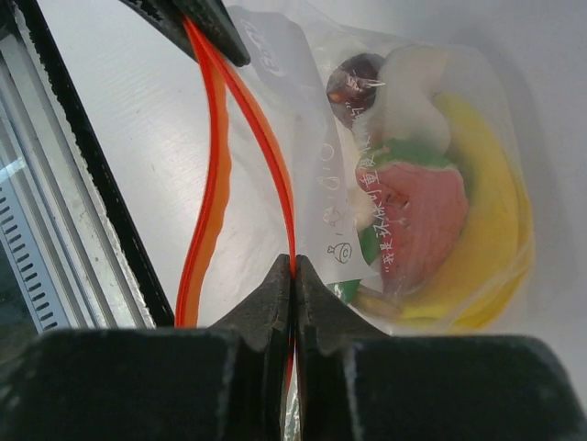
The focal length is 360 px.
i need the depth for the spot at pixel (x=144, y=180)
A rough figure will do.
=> 0.35 metres from the camera.
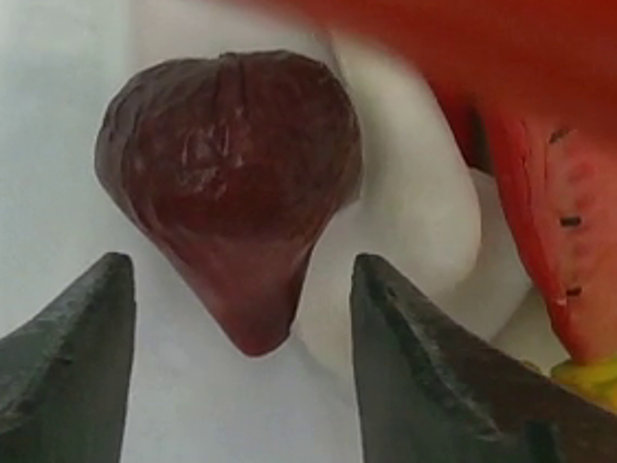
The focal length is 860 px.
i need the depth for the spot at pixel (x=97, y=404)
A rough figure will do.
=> 0.11 metres from the camera.
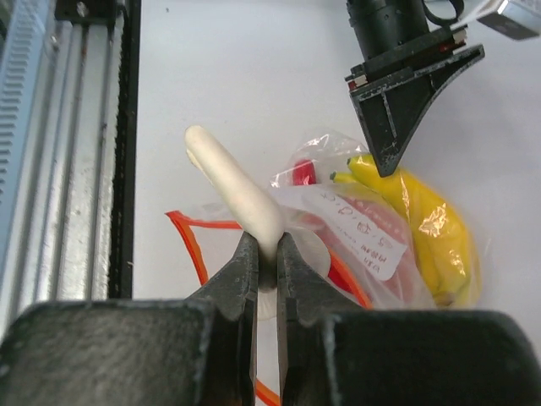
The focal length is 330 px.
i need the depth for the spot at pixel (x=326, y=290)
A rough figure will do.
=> 0.08 metres from the camera.
